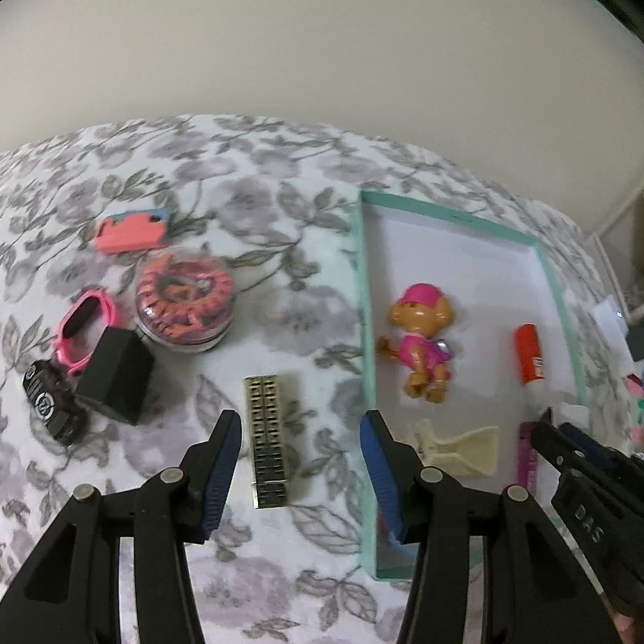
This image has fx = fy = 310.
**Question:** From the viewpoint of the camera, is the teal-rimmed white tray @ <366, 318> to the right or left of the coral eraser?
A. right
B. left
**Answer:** A

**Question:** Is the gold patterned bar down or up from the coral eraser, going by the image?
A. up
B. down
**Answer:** B

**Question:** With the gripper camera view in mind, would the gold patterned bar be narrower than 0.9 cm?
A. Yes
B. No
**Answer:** B

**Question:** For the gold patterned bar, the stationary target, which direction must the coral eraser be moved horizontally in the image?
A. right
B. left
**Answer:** A

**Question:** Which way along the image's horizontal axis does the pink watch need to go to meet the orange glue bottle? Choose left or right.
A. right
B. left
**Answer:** A

